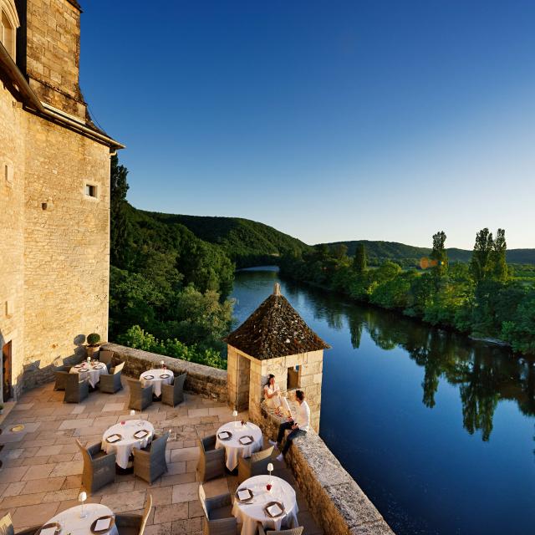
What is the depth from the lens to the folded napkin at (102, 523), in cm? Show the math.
Edges: (95, 524), (110, 524)
True size across the line of sight ~ 16.3 cm
Apparent size = 110 - 95 = 15 px
Focal length ~ 330 px
Depth = focal length * true size / apparent size = 330 * 16.3 / 15 = 358.6 cm
